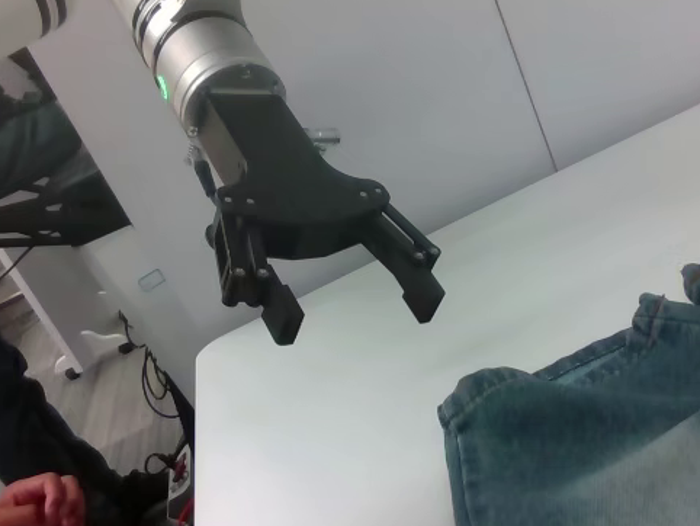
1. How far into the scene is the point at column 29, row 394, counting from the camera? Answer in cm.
Roughly 150.6 centimetres
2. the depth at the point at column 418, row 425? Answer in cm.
Roughly 56.7 centimetres
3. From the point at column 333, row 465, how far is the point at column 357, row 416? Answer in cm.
Roughly 5.3 centimetres
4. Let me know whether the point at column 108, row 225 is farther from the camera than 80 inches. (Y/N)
N
